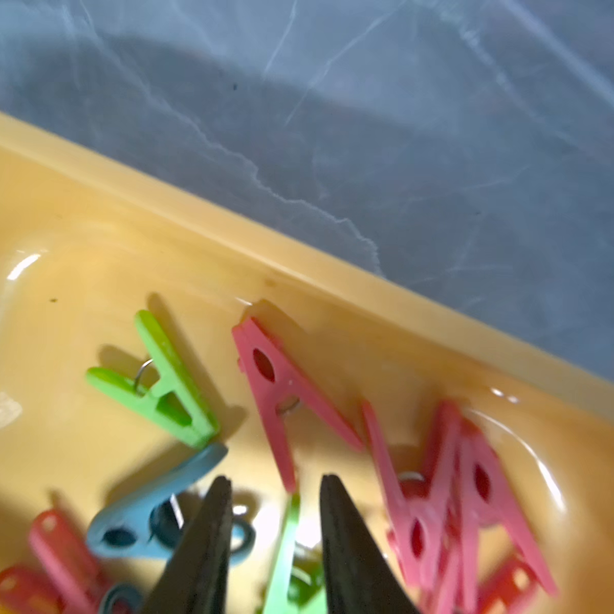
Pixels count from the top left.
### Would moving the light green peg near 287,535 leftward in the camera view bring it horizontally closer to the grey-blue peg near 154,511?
yes

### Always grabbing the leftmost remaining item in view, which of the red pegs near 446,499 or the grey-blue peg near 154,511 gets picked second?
the red pegs

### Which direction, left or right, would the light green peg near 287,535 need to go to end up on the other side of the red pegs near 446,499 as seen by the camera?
right

